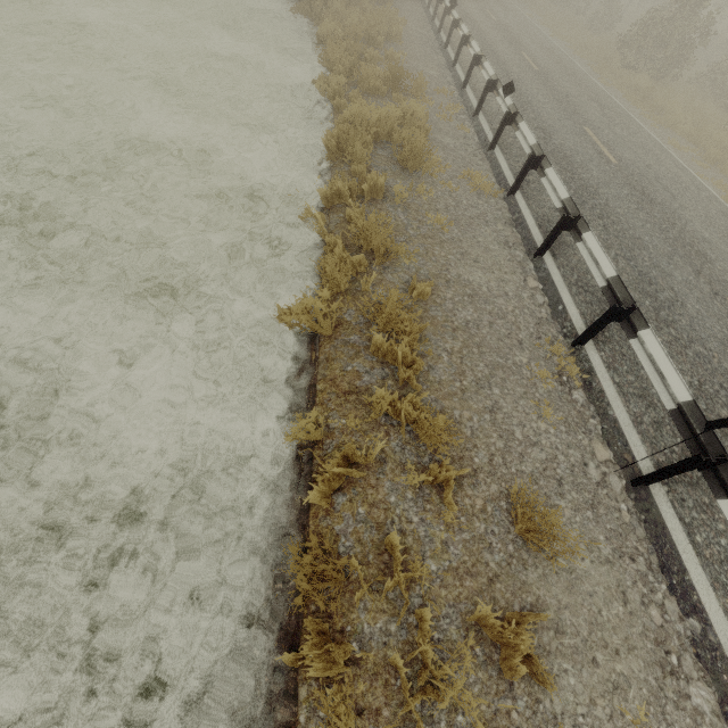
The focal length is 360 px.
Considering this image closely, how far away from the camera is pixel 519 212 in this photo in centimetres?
723

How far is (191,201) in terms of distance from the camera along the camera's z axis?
20.2 ft

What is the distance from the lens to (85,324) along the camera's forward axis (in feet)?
14.5

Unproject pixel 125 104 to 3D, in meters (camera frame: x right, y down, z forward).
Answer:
(-4.96, -5.41, 7.57)

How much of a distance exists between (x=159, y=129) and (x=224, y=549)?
7.99 metres

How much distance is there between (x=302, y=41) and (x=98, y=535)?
14.3 metres

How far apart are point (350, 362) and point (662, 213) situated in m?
8.90

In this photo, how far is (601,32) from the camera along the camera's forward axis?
2578cm

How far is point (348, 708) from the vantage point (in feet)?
7.93

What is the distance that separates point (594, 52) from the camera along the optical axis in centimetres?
1977

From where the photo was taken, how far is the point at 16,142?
6.13 metres

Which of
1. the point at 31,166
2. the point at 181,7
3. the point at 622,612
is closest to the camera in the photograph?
the point at 622,612

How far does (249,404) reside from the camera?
4199 mm

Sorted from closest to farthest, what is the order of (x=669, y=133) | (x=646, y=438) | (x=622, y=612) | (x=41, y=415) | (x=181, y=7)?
(x=622, y=612), (x=41, y=415), (x=646, y=438), (x=181, y=7), (x=669, y=133)

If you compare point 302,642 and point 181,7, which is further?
point 181,7

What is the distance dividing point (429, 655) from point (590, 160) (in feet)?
37.5

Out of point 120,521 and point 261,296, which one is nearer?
point 120,521

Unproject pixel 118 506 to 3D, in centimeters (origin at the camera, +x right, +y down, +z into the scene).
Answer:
(-229, 133, 340)

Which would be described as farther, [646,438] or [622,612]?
[646,438]

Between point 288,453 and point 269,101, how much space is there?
8929 millimetres

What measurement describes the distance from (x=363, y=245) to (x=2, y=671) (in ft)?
18.6

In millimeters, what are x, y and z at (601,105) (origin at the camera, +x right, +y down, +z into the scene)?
(8684, -9475, 13328)

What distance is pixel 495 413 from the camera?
435 cm
